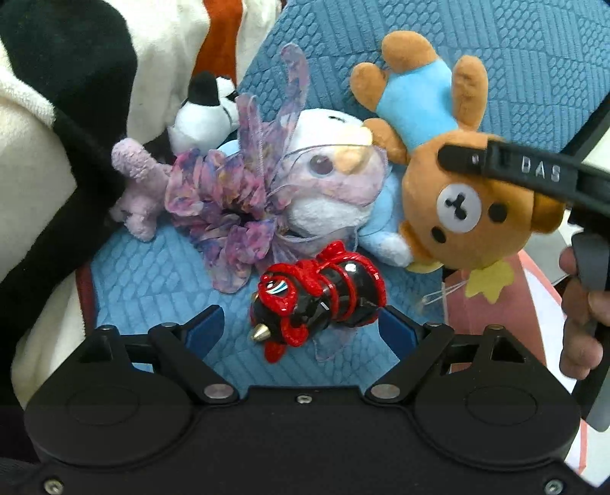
* **blue chair seat pixel:** [152, 278]
* **the spot at pixel [200, 265] distance to camera:** 22cm
* **purple gauze bag (x, y):** [228, 198]
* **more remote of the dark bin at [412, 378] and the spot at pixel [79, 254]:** not in the image
* **brown plush bear pixel:** [453, 190]
* **the spot at pixel [275, 110] distance from lens:** 29cm
